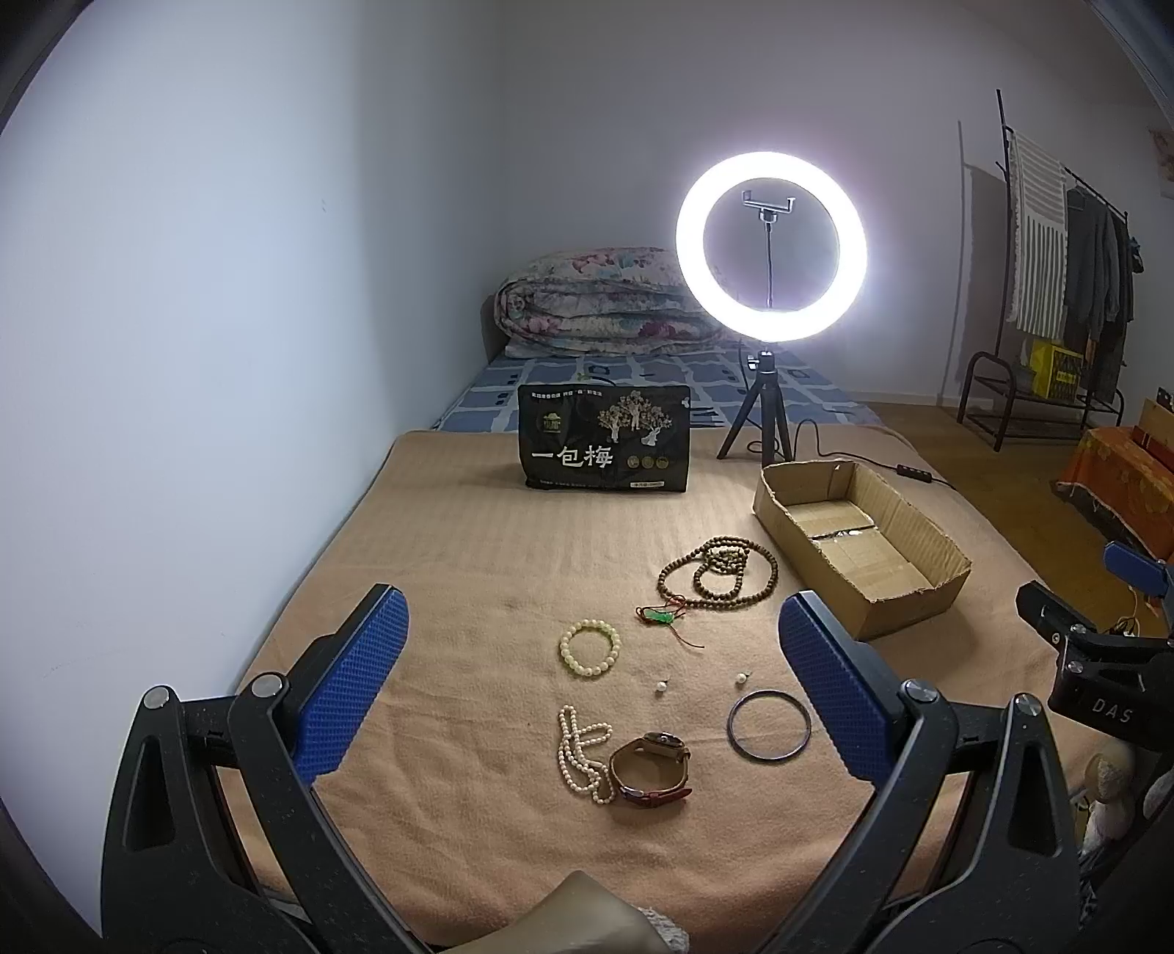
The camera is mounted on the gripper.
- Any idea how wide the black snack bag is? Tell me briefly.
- Just about 14.6 centimetres.
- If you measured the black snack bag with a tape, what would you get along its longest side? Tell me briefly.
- 23.6 centimetres or so.
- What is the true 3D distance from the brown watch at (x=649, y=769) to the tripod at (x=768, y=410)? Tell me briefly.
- Around 49.3 centimetres, point to point.
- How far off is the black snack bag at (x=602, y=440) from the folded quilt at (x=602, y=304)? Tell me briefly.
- About 81.0 centimetres, straight-line.
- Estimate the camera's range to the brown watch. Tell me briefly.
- 27.8 centimetres, roughly.
